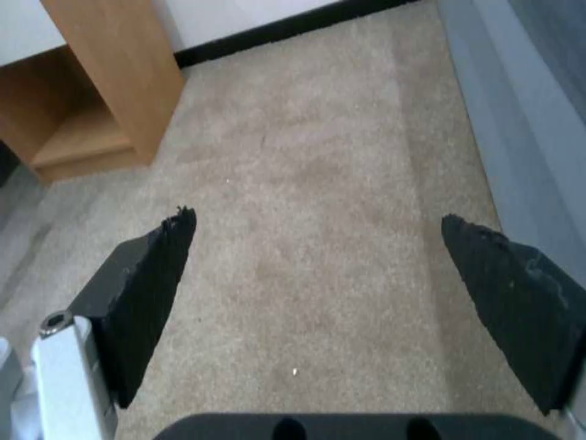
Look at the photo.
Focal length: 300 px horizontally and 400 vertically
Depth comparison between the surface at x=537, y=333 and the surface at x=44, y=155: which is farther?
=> The surface at x=44, y=155.
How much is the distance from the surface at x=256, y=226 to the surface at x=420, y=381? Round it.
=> About 37 cm.
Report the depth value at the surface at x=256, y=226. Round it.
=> About 63 cm.
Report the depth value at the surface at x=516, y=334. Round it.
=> About 9 cm.
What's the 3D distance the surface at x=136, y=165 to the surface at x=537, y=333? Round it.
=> About 96 cm.
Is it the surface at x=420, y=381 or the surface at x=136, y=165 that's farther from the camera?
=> The surface at x=136, y=165.
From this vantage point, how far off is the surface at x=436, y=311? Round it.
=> About 45 cm.
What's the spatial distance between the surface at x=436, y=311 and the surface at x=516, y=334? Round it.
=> About 41 cm.
